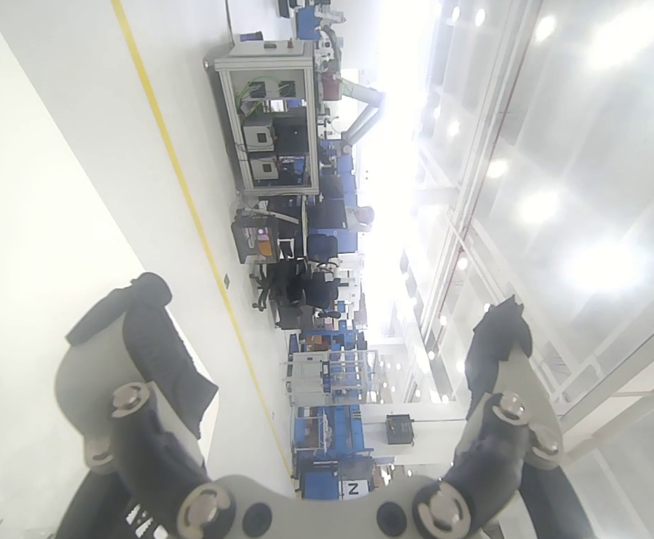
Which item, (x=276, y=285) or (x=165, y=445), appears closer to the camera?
(x=165, y=445)

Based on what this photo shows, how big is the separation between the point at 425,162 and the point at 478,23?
85.28 inches

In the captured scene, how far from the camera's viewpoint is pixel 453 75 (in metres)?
5.92

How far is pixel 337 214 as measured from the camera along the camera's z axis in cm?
374.4

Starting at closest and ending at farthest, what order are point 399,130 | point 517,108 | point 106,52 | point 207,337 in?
point 106,52
point 207,337
point 517,108
point 399,130

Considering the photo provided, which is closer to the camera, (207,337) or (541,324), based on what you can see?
(207,337)

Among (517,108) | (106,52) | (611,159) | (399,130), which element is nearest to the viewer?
(106,52)

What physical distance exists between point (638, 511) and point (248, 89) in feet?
19.57

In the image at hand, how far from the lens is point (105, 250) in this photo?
0.50 metres

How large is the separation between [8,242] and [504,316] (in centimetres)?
46.6

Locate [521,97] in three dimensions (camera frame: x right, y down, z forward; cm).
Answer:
(272.9, -236.8, 455.3)

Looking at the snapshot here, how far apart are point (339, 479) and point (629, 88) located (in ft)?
20.59

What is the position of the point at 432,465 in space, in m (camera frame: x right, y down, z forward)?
(1.867, 3.471, 5.163)

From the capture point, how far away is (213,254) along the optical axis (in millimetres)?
2556

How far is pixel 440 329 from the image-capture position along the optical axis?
260.88 inches

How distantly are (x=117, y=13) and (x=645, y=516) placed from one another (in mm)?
6151

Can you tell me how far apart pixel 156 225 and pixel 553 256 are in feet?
14.71

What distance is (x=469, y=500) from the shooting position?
2.41 inches

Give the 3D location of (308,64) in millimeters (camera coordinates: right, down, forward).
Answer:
(-138, -1564, 2590)

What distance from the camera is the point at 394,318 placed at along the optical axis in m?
6.96

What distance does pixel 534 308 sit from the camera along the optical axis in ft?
14.03

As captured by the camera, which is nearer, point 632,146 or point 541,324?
point 632,146

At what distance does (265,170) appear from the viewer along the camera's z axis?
10.308 feet
